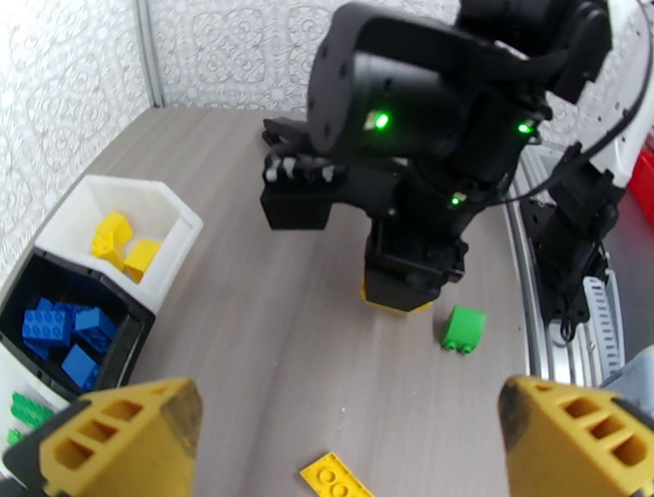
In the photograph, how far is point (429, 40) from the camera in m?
0.115

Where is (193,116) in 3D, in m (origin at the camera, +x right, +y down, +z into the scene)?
(-0.283, -0.229, 0.573)

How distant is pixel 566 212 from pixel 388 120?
0.909 feet

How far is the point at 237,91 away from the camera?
637 mm

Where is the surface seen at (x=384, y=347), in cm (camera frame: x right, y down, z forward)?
(3.8, 9.8, 29.6)

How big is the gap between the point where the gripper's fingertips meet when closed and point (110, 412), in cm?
6.7

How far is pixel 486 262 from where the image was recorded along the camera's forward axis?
366 mm

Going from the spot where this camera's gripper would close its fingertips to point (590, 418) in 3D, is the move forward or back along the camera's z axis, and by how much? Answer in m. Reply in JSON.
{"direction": "back", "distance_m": 0.035}

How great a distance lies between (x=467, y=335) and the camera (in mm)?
281

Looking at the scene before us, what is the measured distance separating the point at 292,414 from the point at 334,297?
12.3 cm

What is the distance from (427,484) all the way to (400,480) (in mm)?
24

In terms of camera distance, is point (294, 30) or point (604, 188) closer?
point (604, 188)

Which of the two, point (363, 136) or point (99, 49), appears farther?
point (99, 49)

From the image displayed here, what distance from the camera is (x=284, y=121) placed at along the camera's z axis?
0.456 metres

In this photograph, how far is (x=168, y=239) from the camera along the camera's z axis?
315mm

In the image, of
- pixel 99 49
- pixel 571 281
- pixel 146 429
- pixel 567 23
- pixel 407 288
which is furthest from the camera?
pixel 99 49

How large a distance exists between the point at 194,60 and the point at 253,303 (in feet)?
1.851

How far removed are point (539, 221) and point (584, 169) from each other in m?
0.146

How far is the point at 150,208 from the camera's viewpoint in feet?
1.122

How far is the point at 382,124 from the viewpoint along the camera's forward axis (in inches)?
4.96

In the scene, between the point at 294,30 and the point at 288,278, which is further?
the point at 294,30

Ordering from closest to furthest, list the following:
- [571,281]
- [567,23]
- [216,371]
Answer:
[567,23] < [216,371] < [571,281]

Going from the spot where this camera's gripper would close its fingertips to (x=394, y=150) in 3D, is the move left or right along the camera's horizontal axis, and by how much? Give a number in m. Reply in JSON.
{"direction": "right", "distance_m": 0.019}

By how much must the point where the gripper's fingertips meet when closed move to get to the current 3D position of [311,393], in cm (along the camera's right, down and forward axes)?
(-2.9, 8.3, 17.5)

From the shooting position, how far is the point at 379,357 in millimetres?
290

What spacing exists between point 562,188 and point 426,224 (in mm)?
199

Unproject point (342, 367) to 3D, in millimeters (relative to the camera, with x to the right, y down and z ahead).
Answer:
(0, 113, 283)
